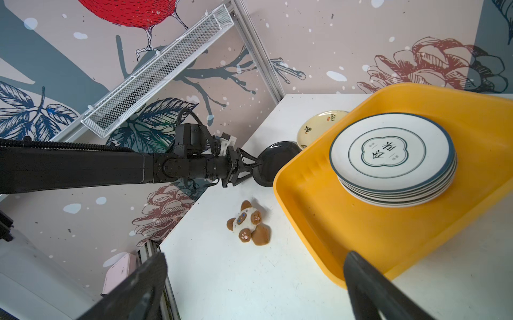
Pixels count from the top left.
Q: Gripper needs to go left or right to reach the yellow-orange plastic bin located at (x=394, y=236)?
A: Right.
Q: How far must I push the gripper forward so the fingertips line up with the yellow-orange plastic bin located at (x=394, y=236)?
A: 137 mm.
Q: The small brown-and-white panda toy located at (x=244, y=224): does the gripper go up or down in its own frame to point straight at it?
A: Down.
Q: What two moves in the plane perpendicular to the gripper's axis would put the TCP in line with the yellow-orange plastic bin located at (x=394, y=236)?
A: 222 mm right, then 145 mm down.
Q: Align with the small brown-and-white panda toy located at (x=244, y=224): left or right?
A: Left.
